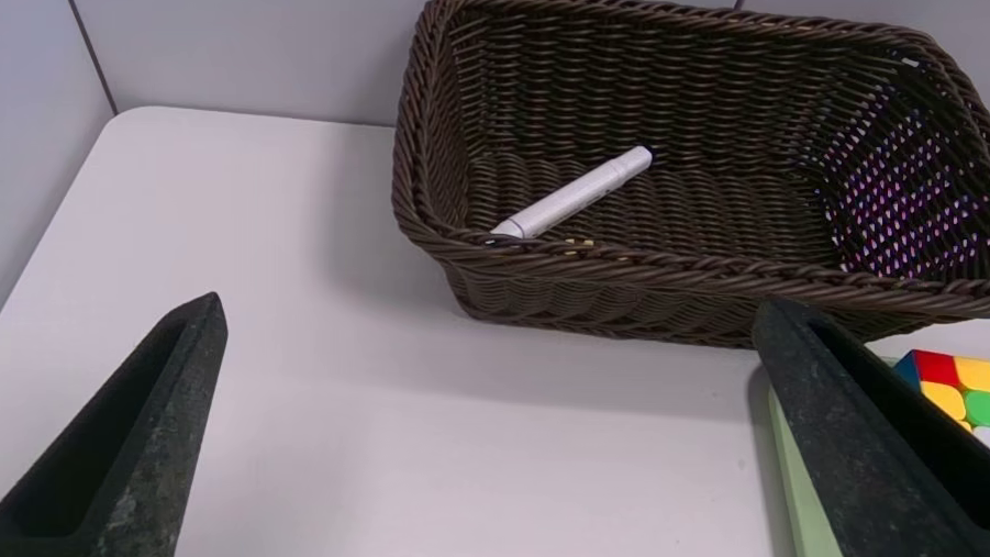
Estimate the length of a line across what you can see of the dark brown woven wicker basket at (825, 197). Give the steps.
Physical size ≈ 19.1 cm
Edges: (711, 343), (740, 12)
Size in the image = √((740 − 711)² + (343 − 12)²) = 332 px
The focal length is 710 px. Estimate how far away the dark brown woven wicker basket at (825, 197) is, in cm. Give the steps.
Distance = focal length × physical size ÷ size in the image = 710 × 19.1 ÷ 332 = 40.8 cm
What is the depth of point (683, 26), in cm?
40.1
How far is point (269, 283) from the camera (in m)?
0.42
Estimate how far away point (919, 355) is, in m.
0.33
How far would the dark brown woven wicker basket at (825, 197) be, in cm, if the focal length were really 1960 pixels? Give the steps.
Distance = focal length × physical size ÷ size in the image = 1960 × 19.1 ÷ 332 = 112.8 cm
